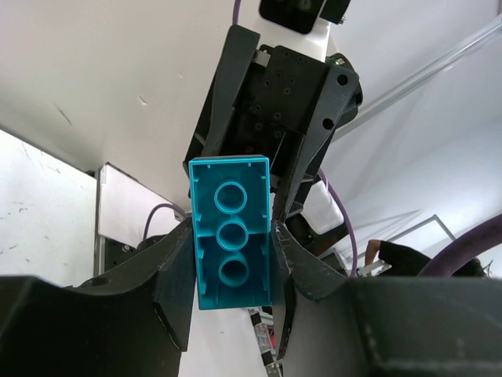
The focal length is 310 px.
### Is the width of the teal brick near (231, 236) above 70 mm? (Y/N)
N

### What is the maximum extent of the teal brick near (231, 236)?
63 mm

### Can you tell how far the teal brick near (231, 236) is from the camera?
132 mm

